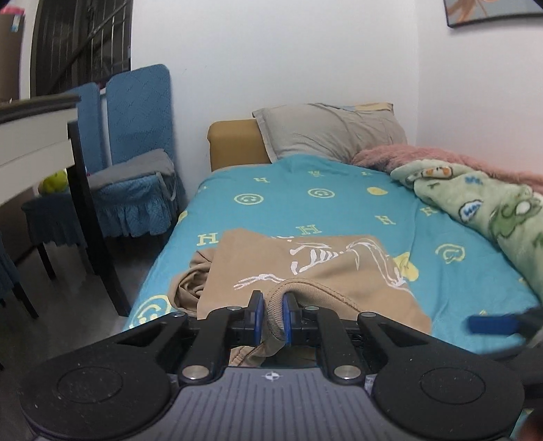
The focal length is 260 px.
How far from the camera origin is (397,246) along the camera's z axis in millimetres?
471

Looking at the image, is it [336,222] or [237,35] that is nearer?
[336,222]

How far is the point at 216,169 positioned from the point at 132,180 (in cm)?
37.1

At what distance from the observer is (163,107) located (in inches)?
42.09

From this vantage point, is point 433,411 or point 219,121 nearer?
point 433,411

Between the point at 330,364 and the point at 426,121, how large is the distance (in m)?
1.43

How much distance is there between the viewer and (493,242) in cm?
43.8

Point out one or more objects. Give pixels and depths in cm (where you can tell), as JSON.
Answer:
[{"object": "turquoise bedsheet", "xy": [340, 208], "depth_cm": 63.8}, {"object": "grey pillow", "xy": [326, 132], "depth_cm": 98.3}, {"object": "tan headboard", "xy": [236, 142], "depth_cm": 104.8}, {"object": "dark table leg", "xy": [93, 218], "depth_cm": 62.2}, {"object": "bed stand blue-covered chairs", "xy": [138, 149], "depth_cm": 111.2}, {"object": "tan T-shirt", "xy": [305, 271]}]

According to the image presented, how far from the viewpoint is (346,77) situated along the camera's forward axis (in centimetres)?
108.0

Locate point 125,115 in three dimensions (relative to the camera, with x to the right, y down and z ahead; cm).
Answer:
(-70.6, -52.2, 104.0)

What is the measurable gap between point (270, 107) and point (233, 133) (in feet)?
0.63

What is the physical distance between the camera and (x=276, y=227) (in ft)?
1.84

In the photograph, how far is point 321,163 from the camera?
91.1 cm

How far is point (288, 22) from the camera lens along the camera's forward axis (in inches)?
37.56

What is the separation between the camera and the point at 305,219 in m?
0.59

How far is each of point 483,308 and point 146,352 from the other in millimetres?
466

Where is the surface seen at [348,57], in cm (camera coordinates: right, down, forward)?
(36.9, -79.7, 103.5)

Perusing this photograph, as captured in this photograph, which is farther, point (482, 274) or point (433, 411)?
point (482, 274)
